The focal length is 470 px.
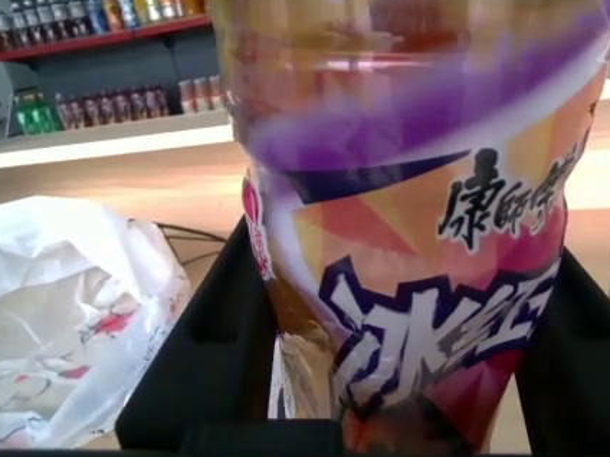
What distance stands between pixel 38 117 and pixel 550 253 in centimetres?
232.0

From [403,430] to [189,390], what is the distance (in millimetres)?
41

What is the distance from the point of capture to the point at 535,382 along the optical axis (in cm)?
8.3

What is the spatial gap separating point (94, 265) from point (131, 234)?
10.3cm

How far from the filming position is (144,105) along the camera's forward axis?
6.267ft

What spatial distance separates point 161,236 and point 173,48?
1639mm

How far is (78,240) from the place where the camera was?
0.537 meters

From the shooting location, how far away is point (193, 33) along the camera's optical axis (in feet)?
6.310

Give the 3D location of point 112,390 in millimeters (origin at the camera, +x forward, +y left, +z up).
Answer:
(389, 150, -128)

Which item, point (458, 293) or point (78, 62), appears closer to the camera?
point (458, 293)

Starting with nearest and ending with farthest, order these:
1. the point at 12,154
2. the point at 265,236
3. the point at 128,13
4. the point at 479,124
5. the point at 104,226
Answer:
the point at 479,124, the point at 265,236, the point at 104,226, the point at 12,154, the point at 128,13

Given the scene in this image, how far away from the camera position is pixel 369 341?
77mm

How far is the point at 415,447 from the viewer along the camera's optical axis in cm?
9.0

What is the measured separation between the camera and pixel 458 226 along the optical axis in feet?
0.214

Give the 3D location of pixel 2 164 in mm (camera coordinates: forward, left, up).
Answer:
(641, 387, 83)

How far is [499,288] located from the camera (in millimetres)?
72

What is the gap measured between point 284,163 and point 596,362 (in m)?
0.058

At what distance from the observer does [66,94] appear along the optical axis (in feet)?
6.952

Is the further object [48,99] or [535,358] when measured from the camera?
[48,99]

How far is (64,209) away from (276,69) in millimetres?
524

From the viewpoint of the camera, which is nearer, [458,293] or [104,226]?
[458,293]

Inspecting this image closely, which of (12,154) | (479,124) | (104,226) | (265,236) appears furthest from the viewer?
(12,154)

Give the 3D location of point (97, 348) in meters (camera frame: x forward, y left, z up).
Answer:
(0.498, 0.207, -0.121)
